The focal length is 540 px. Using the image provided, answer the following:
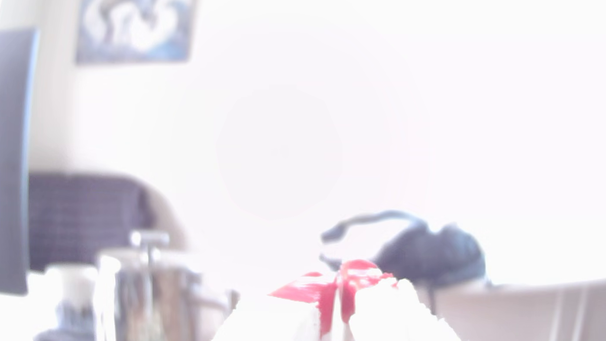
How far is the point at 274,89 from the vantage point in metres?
1.66

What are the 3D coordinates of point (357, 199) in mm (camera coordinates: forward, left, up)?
(1675, -171, -92)

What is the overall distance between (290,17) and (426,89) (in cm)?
49.8

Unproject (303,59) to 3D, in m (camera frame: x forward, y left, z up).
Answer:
(1.661, -0.001, 0.351)

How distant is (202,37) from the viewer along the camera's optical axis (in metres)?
1.65

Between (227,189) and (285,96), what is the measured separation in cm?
34.0

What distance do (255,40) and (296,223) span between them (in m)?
0.59

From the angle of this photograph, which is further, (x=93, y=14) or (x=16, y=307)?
(x=93, y=14)

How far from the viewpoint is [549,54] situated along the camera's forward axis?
171.6 centimetres

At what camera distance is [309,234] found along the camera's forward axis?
1667mm

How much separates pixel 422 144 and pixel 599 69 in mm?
830

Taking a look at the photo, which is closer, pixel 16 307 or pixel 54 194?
pixel 16 307

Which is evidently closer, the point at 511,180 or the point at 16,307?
the point at 16,307

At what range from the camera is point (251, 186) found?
1654mm

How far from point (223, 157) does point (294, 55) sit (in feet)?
1.28

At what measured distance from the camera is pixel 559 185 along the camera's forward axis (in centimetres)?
172.2

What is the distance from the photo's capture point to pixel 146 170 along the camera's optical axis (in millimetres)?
1637

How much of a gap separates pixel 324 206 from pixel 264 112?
346mm

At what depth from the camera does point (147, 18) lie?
1.64 meters

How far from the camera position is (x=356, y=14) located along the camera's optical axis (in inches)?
65.81

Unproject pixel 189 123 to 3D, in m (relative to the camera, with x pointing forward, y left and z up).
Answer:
(1.643, 0.352, 0.148)
